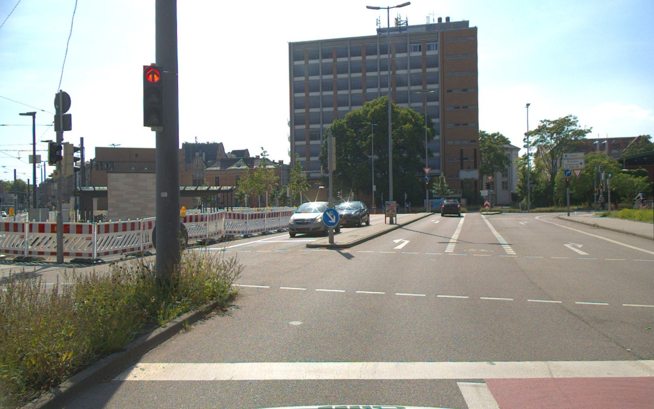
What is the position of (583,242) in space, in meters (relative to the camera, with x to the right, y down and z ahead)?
(9.23, 1.45, 20.23)

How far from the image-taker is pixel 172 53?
7.90m

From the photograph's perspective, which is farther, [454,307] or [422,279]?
[422,279]

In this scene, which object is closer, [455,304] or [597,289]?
[455,304]

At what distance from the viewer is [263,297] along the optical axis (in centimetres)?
873

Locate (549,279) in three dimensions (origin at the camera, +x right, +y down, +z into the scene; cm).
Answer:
(429, 147, 1086)

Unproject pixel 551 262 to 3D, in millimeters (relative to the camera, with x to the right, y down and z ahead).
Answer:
(5447, 1465, 13660)

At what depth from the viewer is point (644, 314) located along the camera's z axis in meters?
7.61

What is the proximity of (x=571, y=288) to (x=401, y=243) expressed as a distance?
31.6ft

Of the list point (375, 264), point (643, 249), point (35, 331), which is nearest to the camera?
point (35, 331)

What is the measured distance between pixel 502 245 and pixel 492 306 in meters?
11.0

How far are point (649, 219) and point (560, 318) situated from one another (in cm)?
2950

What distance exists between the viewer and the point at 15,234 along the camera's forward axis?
51.9 feet

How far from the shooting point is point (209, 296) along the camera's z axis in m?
7.88

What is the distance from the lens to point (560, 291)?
372 inches

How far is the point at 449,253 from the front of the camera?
15866 millimetres

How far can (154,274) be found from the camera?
7.14 m

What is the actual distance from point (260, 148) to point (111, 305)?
40329mm

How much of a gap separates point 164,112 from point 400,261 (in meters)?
7.95

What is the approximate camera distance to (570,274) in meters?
11.6

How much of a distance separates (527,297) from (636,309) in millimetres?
1540

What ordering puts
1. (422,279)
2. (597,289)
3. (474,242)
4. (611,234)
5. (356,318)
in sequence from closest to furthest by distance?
(356,318) < (597,289) < (422,279) < (474,242) < (611,234)

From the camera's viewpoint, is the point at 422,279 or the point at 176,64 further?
the point at 422,279
